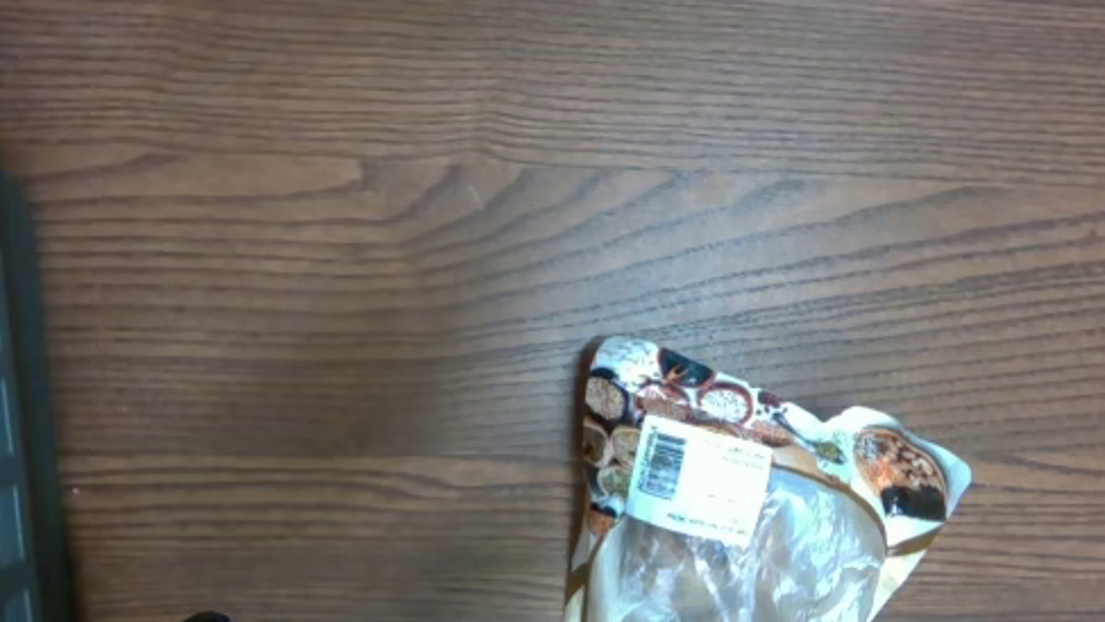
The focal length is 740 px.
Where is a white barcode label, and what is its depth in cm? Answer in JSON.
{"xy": [702, 468], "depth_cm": 27.1}
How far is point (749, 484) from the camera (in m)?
0.270
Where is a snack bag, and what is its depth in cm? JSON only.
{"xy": [768, 511], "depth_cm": 27.1}
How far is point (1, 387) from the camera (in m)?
0.243
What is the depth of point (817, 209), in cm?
31.9
